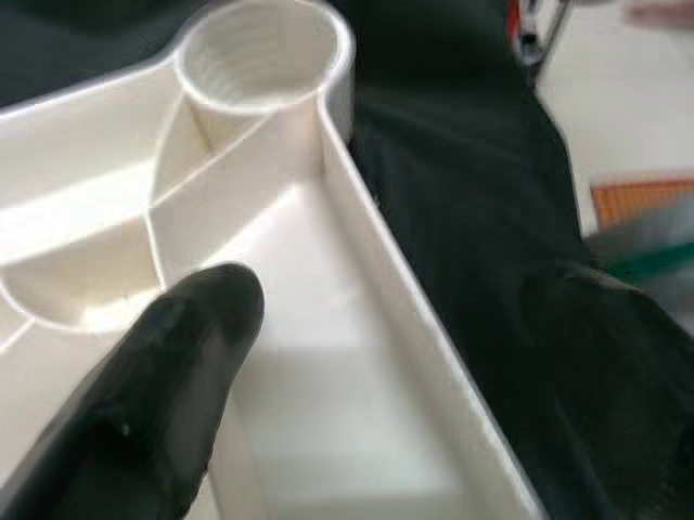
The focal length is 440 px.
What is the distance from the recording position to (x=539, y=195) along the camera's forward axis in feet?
0.590

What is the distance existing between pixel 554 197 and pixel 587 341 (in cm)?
12.2

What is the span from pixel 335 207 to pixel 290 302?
0.038 metres

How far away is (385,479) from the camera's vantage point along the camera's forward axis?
11.4 centimetres

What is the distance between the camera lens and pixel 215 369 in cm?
7.3

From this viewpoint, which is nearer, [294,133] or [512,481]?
[512,481]

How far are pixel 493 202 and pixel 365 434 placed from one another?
0.104 meters

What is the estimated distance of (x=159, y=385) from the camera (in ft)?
0.196

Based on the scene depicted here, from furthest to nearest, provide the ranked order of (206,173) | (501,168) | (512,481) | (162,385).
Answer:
(501,168), (206,173), (512,481), (162,385)

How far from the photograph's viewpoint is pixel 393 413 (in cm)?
12.0

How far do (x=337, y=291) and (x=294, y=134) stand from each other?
0.054m

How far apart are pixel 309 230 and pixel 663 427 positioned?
0.111m

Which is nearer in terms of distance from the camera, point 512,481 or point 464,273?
point 512,481

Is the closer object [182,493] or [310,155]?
[182,493]

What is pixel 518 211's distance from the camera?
6.81 inches

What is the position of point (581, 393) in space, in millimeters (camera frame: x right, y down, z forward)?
(42, 23, 78)

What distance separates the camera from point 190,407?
2.53 inches

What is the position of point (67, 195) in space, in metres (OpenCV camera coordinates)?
(-0.108, -0.026, 0.173)

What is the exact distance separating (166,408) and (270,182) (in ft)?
0.343

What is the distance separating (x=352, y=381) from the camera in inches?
4.91

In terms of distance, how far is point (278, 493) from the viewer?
115mm

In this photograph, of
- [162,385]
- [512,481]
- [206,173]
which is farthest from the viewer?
[206,173]

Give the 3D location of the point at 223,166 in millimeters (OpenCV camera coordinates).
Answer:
(-38, -30, 139)
